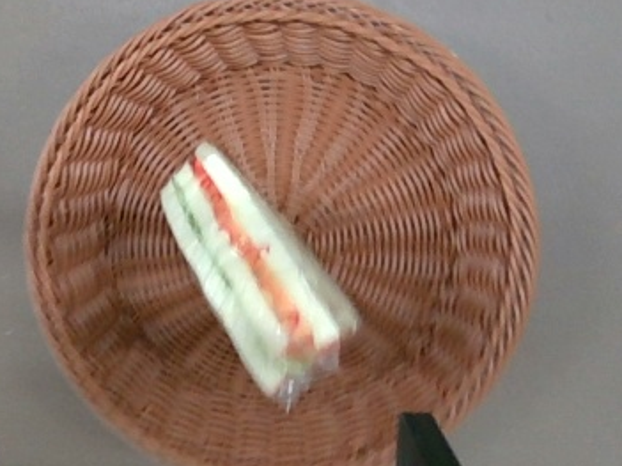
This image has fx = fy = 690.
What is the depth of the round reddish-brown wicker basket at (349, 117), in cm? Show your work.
Actual size ≈ 29.1 cm
Edges: (27, 240), (536, 240)
Apparent size = 536 − 27 = 509 px
Distance = focal length × actual size / apparent size = 690 × 29.1 / 509 = 39.4 cm
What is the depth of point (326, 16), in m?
0.37
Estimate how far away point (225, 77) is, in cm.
42.7
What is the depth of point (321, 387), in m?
0.45
